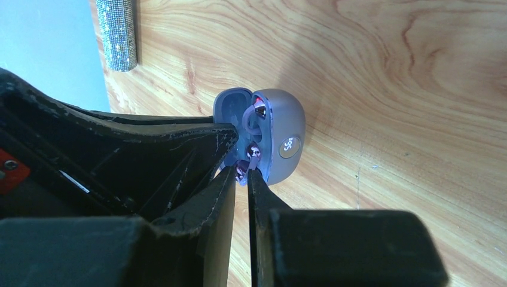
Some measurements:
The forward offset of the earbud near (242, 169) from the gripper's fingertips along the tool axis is 0.3 in.
